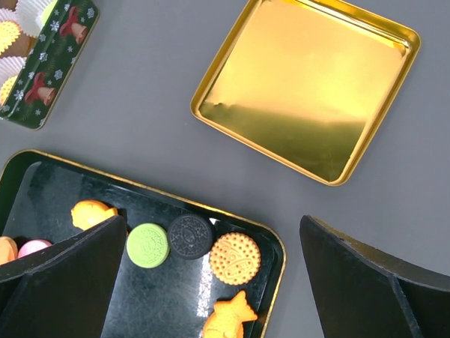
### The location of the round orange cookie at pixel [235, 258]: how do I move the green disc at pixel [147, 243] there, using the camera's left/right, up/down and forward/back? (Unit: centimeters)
8.7 cm right / 1.0 cm down / 1.8 cm back

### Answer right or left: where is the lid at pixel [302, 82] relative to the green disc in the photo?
right

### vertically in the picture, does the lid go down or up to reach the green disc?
down

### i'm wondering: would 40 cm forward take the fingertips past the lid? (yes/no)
yes

